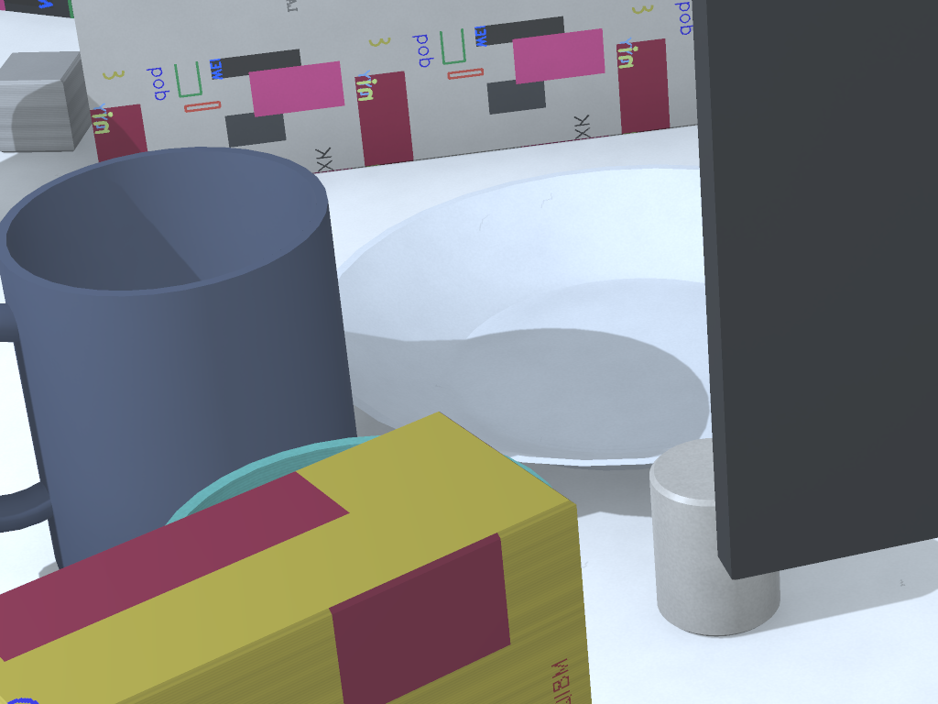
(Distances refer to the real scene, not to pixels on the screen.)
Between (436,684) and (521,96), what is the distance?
53.2 cm

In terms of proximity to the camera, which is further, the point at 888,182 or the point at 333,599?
the point at 888,182

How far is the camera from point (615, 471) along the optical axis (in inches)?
29.04

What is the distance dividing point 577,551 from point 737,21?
8.9cm

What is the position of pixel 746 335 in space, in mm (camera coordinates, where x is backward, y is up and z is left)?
(-447, 3, -47)

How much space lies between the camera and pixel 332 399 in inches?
27.19

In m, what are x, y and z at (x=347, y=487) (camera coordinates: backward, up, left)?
(-0.424, -0.022, 0.020)

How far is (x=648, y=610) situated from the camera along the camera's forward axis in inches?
26.64

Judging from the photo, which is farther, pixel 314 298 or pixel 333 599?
pixel 314 298

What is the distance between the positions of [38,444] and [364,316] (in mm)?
134

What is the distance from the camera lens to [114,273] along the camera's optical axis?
0.730 meters

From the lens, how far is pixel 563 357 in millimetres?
789

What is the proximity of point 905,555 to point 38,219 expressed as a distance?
24.8 cm

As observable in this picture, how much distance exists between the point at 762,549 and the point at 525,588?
0.069 metres

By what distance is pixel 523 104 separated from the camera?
0.925 meters

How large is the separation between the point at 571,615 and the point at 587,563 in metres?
0.276

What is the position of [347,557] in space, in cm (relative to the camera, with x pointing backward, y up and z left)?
(-40.6, -3.2, 1.9)

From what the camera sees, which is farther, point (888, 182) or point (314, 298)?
point (314, 298)

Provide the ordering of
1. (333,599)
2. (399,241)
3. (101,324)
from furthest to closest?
(399,241) > (101,324) > (333,599)

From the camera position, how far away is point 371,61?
911 mm

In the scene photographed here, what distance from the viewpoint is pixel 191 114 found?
912mm

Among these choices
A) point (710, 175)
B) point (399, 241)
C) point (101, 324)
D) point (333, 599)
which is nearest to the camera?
point (333, 599)

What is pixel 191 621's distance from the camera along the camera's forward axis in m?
0.394
